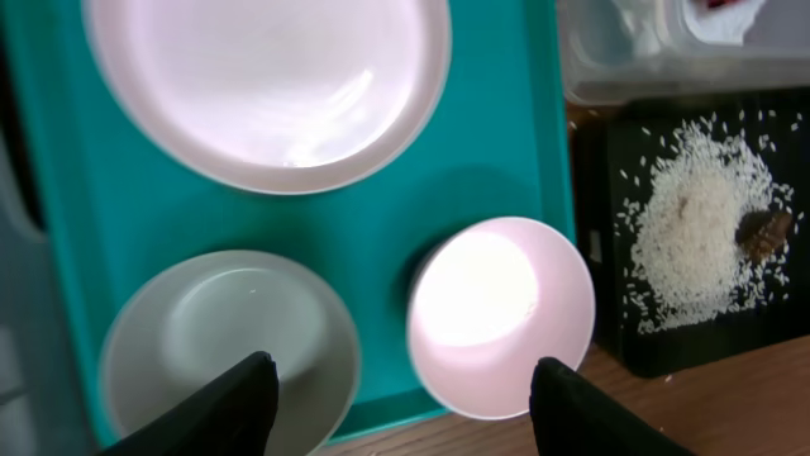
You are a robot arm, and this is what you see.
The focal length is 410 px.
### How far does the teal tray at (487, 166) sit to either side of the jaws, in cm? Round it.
6 centimetres right.

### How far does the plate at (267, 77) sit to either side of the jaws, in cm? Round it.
8 centimetres left.

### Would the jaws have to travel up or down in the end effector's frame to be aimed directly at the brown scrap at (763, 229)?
Down.

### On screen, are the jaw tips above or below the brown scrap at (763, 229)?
Below.

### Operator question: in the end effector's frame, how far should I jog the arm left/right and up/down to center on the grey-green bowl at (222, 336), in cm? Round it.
11 centimetres left, 9 centimetres down.

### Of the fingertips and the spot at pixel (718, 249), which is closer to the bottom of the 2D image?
The fingertips.

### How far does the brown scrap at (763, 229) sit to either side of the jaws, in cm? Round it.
28 centimetres right.

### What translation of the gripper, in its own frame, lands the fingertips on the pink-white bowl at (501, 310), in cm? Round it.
7 centimetres right, 10 centimetres down, 16 centimetres forward.

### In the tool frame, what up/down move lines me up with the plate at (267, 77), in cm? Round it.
5 centimetres up.

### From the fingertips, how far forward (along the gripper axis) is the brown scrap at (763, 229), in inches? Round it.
8 inches.

